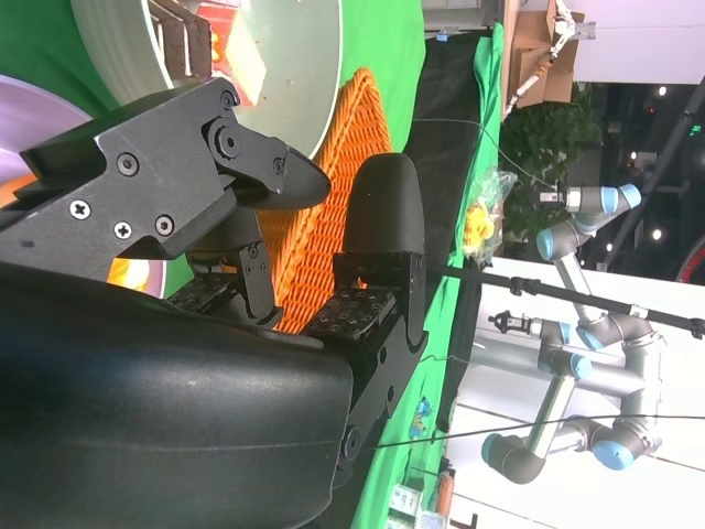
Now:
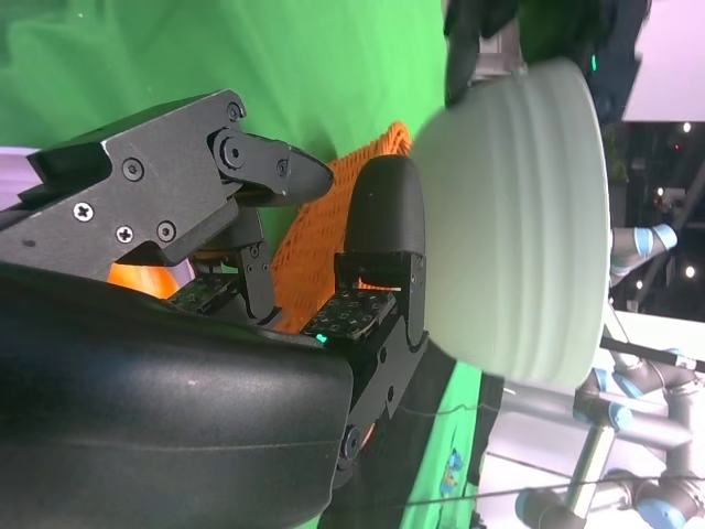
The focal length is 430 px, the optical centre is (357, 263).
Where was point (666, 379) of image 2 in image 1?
[625, 332]
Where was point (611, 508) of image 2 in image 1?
[569, 450]
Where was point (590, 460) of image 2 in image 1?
[552, 406]
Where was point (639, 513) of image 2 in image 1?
[593, 453]
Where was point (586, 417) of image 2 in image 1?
[549, 368]
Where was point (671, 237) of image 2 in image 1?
[636, 196]
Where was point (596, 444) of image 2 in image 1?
[557, 392]
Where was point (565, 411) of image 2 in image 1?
[531, 363]
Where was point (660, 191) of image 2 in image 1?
[633, 155]
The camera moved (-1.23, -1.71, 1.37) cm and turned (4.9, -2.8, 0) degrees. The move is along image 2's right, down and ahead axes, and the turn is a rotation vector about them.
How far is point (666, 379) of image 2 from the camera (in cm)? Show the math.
Match in image 1: (625, 332)
Lens distortion: small
Without the rotation = (625, 332) rotated by (-4.9, 2.8, 0) degrees = (660, 373)
Disparity in x = 660 - 666 = -6 px, too small to triangulate
Estimated depth: about 145.6 cm
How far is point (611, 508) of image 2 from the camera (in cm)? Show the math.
Match in image 1: (569, 450)
Lens distortion: small
Without the rotation = (569, 450) rotated by (-4.9, 2.8, 0) degrees = (606, 501)
Disparity in y = 501 - 508 = -7 px, too small to triangulate
Estimated depth: about 134.8 cm
